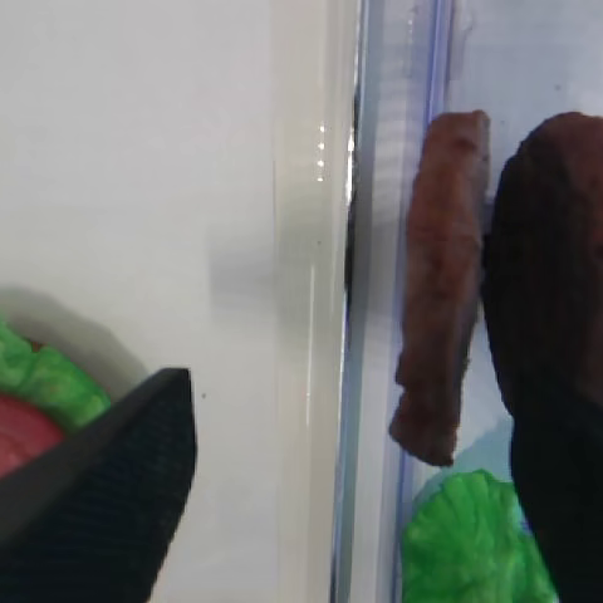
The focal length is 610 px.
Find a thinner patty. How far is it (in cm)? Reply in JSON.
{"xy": [447, 289], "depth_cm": 12.6}
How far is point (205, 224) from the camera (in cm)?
20.7
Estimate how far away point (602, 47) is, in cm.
20.1
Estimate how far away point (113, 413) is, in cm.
9.7
